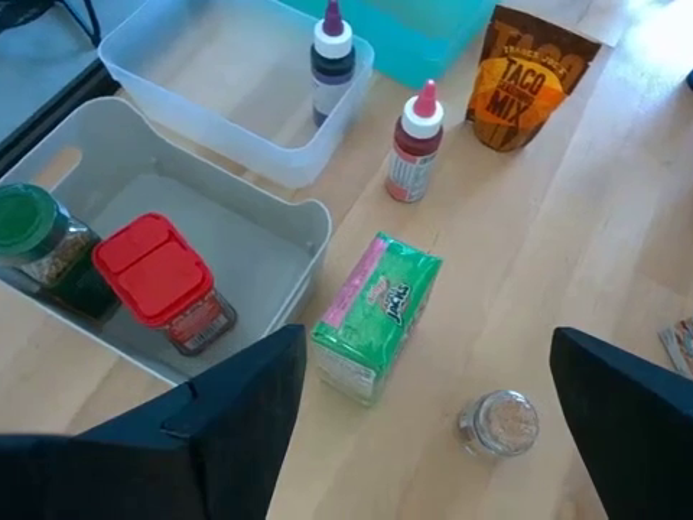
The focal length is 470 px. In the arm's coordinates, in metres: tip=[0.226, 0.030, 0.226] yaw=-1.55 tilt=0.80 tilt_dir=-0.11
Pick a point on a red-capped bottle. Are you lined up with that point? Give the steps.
Red-capped bottle: at (419, 124)
Going straight down, the gripper lands at: (357, 438)
Gap right in the image ≈ 0.031 m
Gap up in the image ≈ 0.190 m
Image right, in the arm's axes = (cos(yaw), sin(yaw)) = (cos(-1.55), sin(-1.55)) = (0.021, -1.000)
Image up, in the arm's axes = (-sin(yaw), cos(yaw)) = (1.000, 0.021)
Move = gap right * image right + gap up * image up = 0.031 * (0.021, -1.000) + 0.190 * (1.000, 0.021) = (0.191, -0.027) m
Goal = tip + move = (0.226, 0.030) + (0.191, -0.027) = (0.417, 0.003) m
Length of the move = sqrt(0.191^2 + (-0.027)^2) = 0.193 m
Lined up (within 0.02 m)? 0.193 >= 0.02, so no
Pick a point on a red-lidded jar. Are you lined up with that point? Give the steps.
Red-lidded jar: at (156, 273)
Going straight down, the gripper lands at: (357, 438)
Gap right in the image ≈ -0.122 m
Gap up in the image ≈ 0.081 m
Image right, in the arm's axes = (cos(yaw), sin(yaw)) = (cos(-1.55), sin(-1.55)) = (0.021, -1.000)
Image up, in the arm's axes = (-sin(yaw), cos(yaw)) = (1.000, 0.021)
Move = gap right * image right + gap up * image up = -0.122 * (0.021, -1.000) + 0.081 * (1.000, 0.021) = (0.078, 0.124) m
Goal = tip + move = (0.226, 0.030) + (0.078, 0.124) = (0.304, 0.154) m
Length of the move = sqrt(0.078^2 + 0.124^2) = 0.146 m
Lined up (within 0.02 m)? 0.146 >= 0.02, so no
